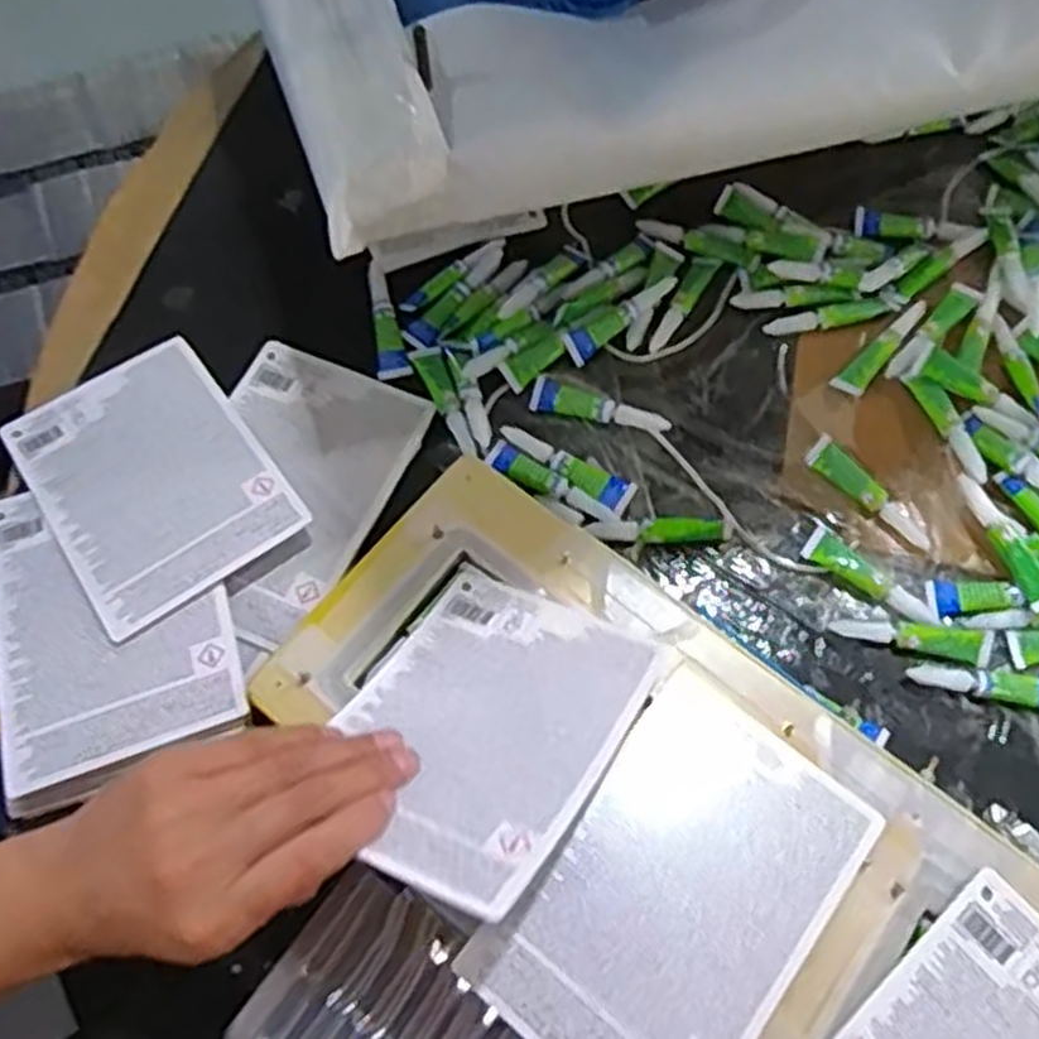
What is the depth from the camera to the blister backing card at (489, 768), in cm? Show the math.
Edge pixels: (550, 599), (393, 878)
Physical size across the view ≈ 13.6 cm
Size in the image = √((550 - 393)² + (878 - 599)²) = 320 px
Focal length ≈ 950 px
Depth = focal length · physical size / size in the image = 950 · 13.6 / 320 = 40.4 cm
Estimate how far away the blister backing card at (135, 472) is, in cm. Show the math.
Edge pixels: (96, 376), (213, 587)
Physical size across the view ≈ 13.5 cm
Size in the image = √((213 - 96)² + (587 - 376)²) = 241 px
Depth = focal length · physical size / size in the image = 950 · 13.5 / 241 = 53.2 cm
